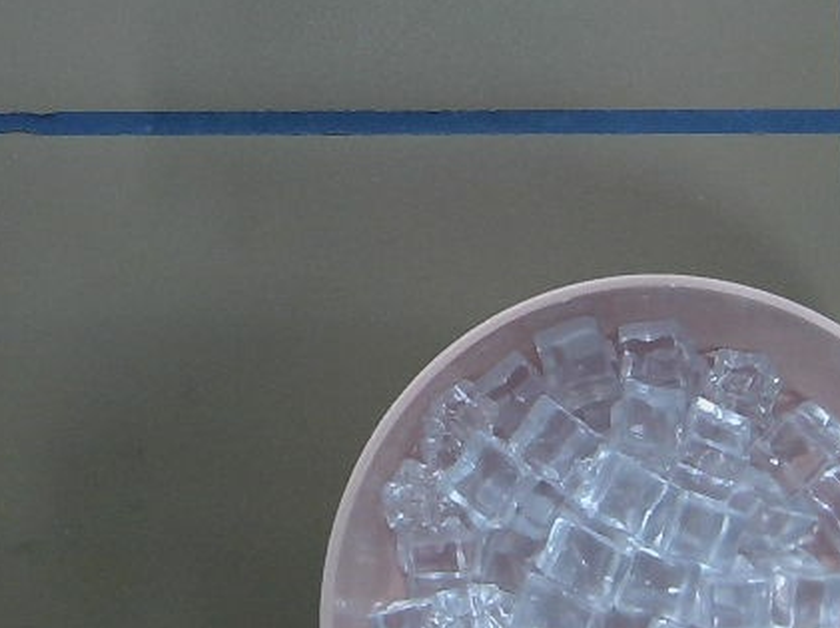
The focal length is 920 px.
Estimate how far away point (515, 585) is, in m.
0.311
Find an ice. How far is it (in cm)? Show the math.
Pixel: (551, 439)
Edges: (524, 419), (578, 461)
Size in the image = √((578 − 524)² + (461 − 419)²) = 68 px
True size ≈ 2.2 cm
Depth = focal length × true size ÷ size in the image = 920 × 2.2 ÷ 68 = 29.8 cm
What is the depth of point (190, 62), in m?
0.387
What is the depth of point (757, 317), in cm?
28.8
